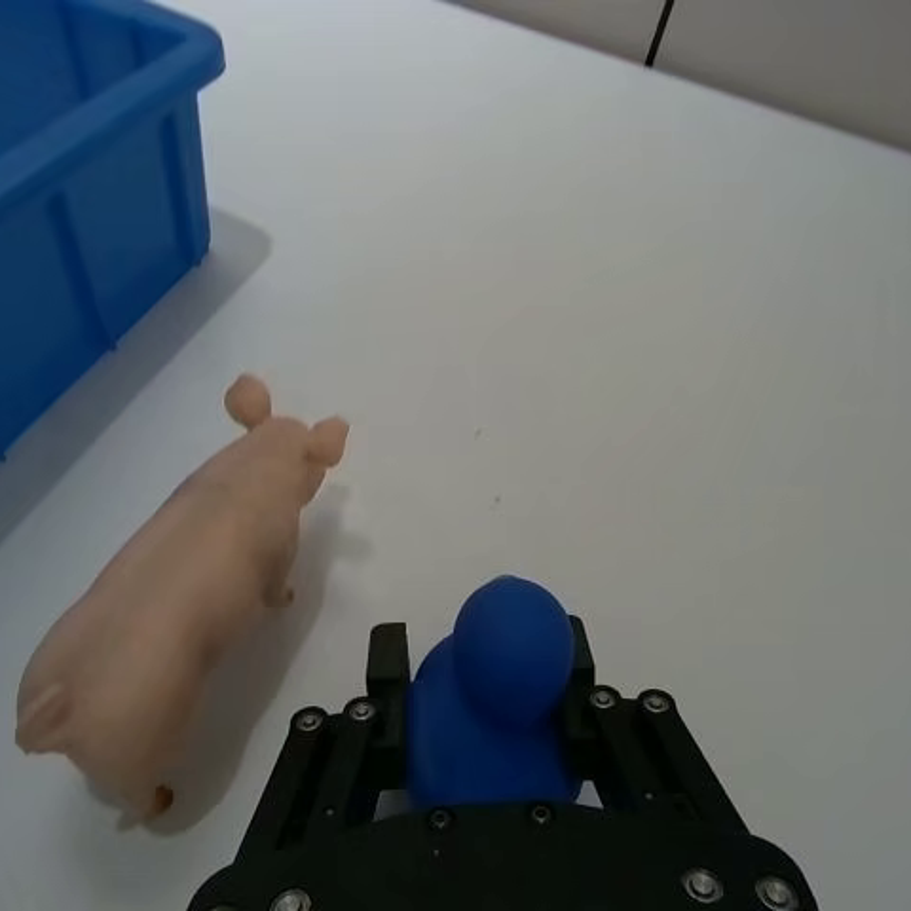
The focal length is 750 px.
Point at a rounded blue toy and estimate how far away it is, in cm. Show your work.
Position in the image: (511, 612)
Opposite edges: (410, 693), (566, 687)
Size in pixels = √((566 - 410)² + (693 - 687)²) = 156 px
Real size ≈ 3.2 cm
Distance = focal length × real size / size in pixels = 750 × 3.2 / 156 = 15.4 cm
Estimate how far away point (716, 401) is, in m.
0.261
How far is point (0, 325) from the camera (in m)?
0.182
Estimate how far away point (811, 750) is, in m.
0.188
